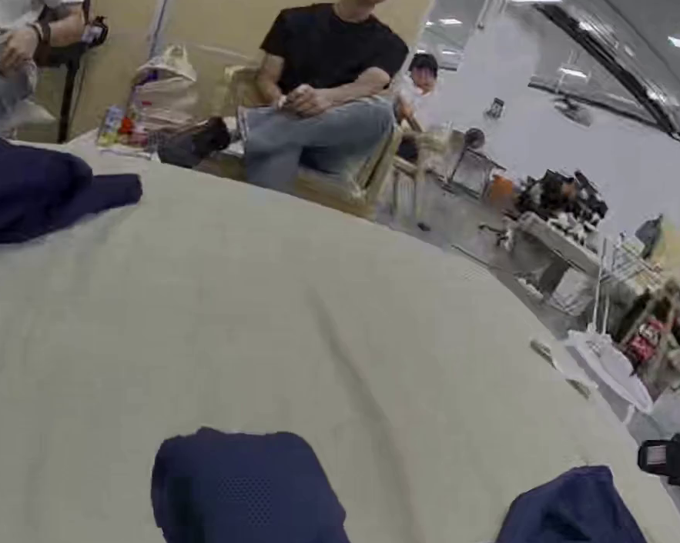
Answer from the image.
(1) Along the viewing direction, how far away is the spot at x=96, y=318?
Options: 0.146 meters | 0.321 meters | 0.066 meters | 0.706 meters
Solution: 0.321 meters
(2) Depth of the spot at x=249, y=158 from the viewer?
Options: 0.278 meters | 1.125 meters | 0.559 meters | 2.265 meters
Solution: 1.125 meters
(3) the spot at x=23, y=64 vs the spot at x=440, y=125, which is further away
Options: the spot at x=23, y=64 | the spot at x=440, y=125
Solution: the spot at x=440, y=125
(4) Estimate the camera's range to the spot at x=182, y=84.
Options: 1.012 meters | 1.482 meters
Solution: 1.482 meters
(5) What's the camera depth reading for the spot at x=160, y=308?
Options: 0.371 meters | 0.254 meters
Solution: 0.371 meters
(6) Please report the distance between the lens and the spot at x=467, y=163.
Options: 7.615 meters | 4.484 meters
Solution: 7.615 meters
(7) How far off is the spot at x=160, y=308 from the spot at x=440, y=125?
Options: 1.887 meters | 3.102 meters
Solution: 3.102 meters
